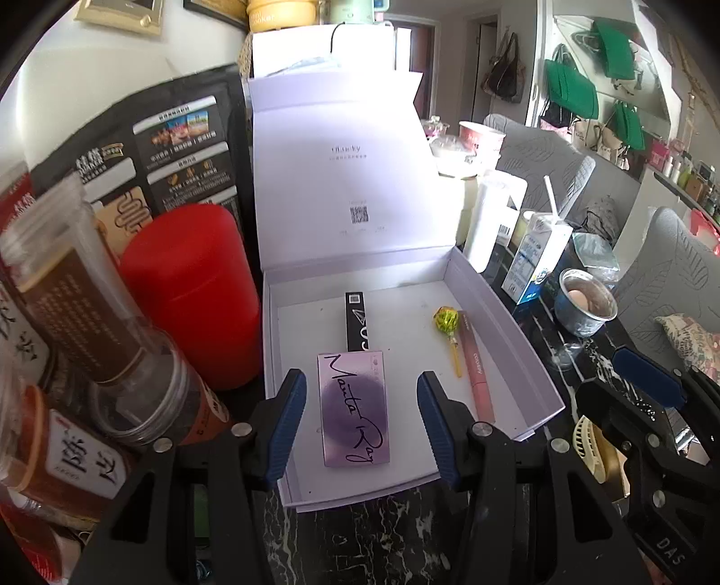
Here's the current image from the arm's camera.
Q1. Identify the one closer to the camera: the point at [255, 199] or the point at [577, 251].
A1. The point at [255, 199] is in front.

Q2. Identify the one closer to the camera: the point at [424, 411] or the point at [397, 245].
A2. The point at [424, 411] is in front.

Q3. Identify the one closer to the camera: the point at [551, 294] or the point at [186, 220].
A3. The point at [186, 220] is in front.

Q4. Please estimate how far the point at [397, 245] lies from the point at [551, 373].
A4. roughly 23.2 centimetres

